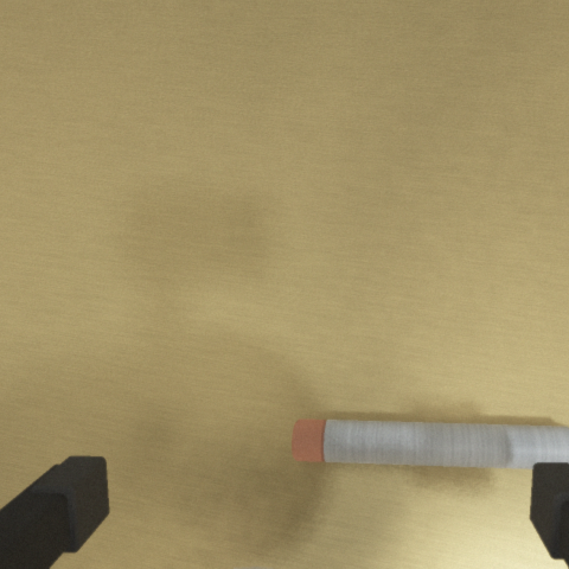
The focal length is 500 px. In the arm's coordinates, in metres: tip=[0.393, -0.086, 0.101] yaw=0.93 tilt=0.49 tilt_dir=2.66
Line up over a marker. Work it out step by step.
Marker: pixel (445, 443)
Spot straight below the gripper: (340, 481)
Offset right in the picture: about 0.036 m
Offset up in the picture: about 0.012 m
Picture right, in the arm's axes = (cos(yaw), sin(yaw)) = (cos(0.93), sin(0.93)) = (0.598, 0.802)
Picture up, in the arm's axes = (-sin(yaw), cos(yaw)) = (-0.802, 0.598)
Move = offset right * picture right + offset up * picture up = 0.036 * (0.598, 0.802) + 0.012 * (-0.802, 0.598) = (0.012, 0.036) m
New position = tip + move = (0.393, -0.086) + (0.012, 0.036) = (0.405, -0.050) m
Distance to move = sqrt(0.012^2 + 0.036^2) = 0.038 m
Lined up to begin with (within 0.02 m)? 0.038 >= 0.02, so no
